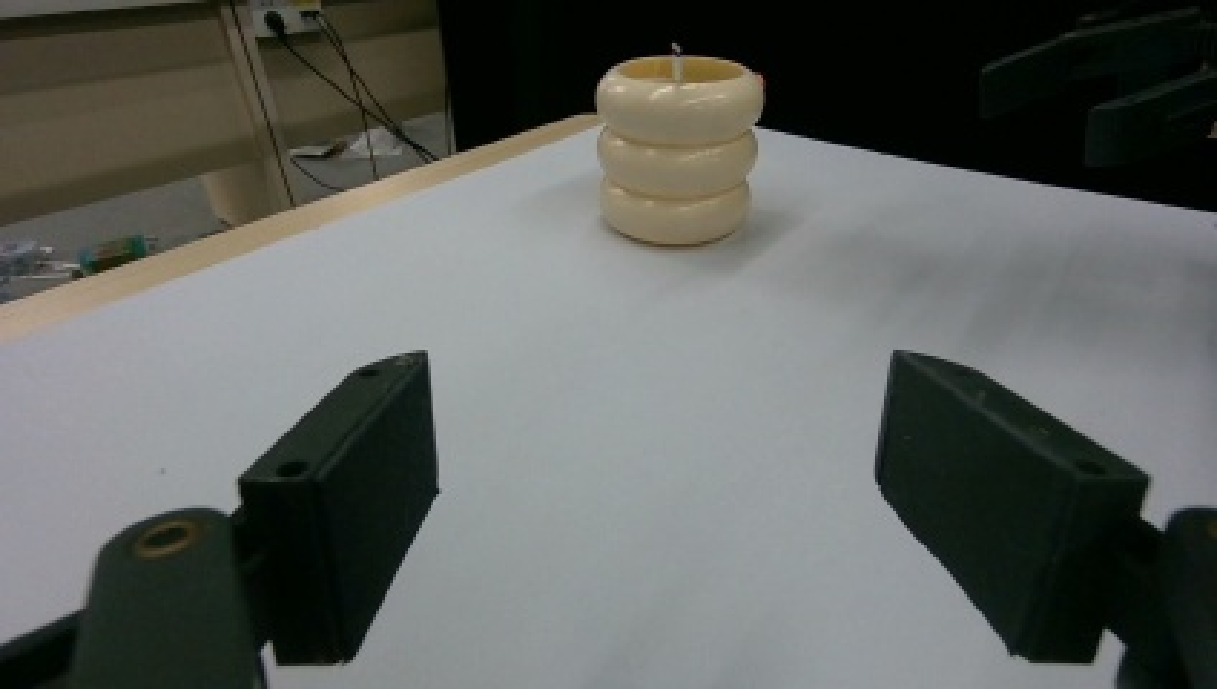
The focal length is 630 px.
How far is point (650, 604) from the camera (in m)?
0.200
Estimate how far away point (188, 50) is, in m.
1.374
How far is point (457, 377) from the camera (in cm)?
29.4
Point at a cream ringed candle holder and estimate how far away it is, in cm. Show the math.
Position in the image: (678, 104)
Edges: (678, 58), (678, 242)
Apparent size = 242 - 58 = 184 px
True size ≈ 10.6 cm
Depth = focal length × true size / apparent size = 630 × 10.6 / 184 = 36.3 cm
